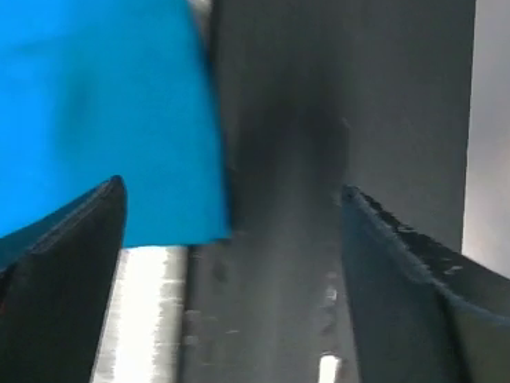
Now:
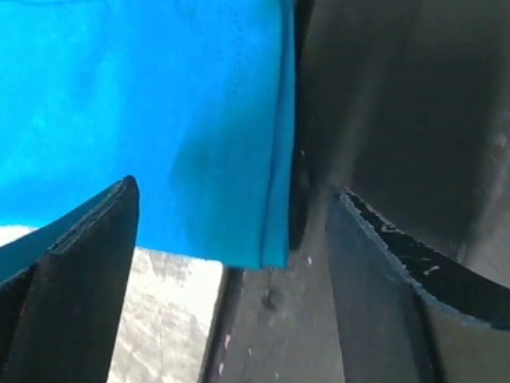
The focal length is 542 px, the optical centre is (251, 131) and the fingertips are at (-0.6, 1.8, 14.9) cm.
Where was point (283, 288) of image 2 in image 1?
[225, 259]
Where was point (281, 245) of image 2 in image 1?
[222, 222]
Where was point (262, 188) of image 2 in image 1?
[205, 181]
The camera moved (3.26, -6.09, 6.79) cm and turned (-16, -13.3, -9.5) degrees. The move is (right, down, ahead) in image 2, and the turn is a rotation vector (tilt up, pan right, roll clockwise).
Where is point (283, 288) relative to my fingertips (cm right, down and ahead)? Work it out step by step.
Match in image 1: (225, 259)
Lens distortion: small
Corrected for the turn = (225, 259) rotated by (16, 13.3, 9.5) degrees = (343, 111)
Shift in y = 111 − 288 = -177 px
Pixels from centre = 111 − 131 = -20 px
Depth = (focal length × move down − pixels from centre × move ahead) / shift = (542 × (-6.09) − (-20) × 6.79) / (-177) = (-3300.78 − (-135.8)) / (-177) = -3164.98 / (-177) = 17.9 cm
Right of the camera = (x − centre x) × depth / focal length = (283 − 251) × 17.9 / 542 = 1.1 cm
Down from the camera = (y − centre y) × depth / focal length = (288 − 131) × 17.9 / 542 = 5.2 cm
From the fingertips = (right, down, depth) − fingertips = (1.1, 5.2, 17.9) − (-0.6, 1.8, 14.9) = (1.7, 3.4, 3.0) cm
Between the fingers? no
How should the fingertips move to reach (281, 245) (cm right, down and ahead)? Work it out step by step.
Match in image 1: (222, 222)
Lens distortion: small
Corrected for the turn = (222, 222) rotated by (16, 13.3, 9.5) degrees = (347, 74)
Shift in y = 74 − 245 = -171 px
Pixels from centre = 74 − 131 = -57 px
Depth = (focal length × move down − pixels from centre × move ahead) / shift = (542 × (-6.09) − (-57) × 6.79) / (-171) = (-3300.78 − (-387.03)) / (-171) = -2913.75 / (-171) = 17.0 cm
Right of the camera = (x − centre x) × depth / focal length = (281 − 251) × 17.0 / 542 = 0.9 cm
Down from the camera = (y − centre y) × depth / focal length = (245 − 131) × 17.0 / 542 = 3.6 cm
From the fingertips = (right, down, depth) − fingertips = (0.9, 3.6, 17.0) − (-0.6, 1.8, 14.9) = (1.5, 1.8, 2.1) cm
Between the fingers? no
